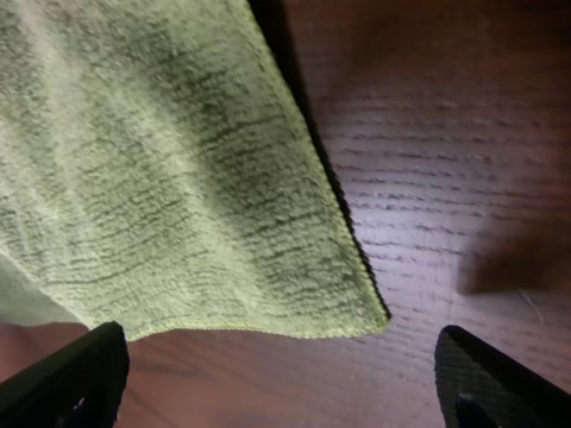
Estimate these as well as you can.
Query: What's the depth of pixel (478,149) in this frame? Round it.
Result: 0.08 m
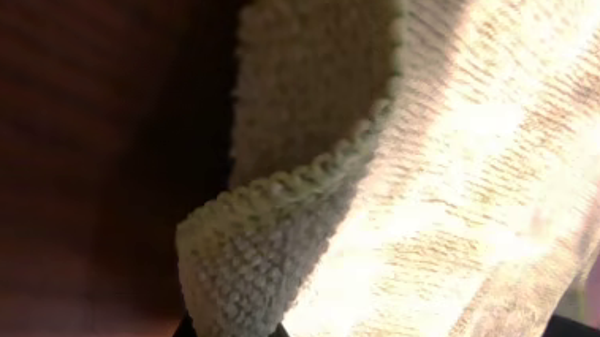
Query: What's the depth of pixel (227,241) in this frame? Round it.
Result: 0.07 m
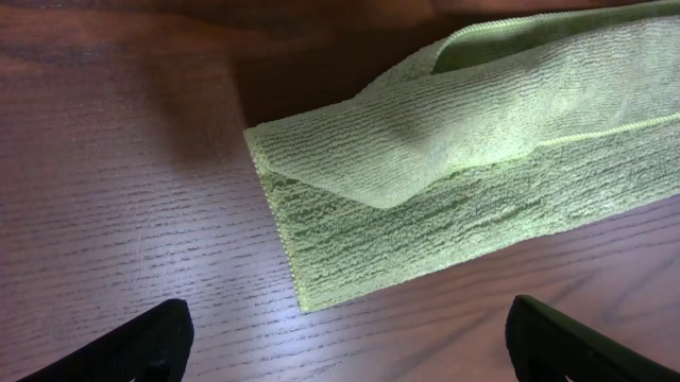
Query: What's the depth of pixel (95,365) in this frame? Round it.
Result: 0.07 m
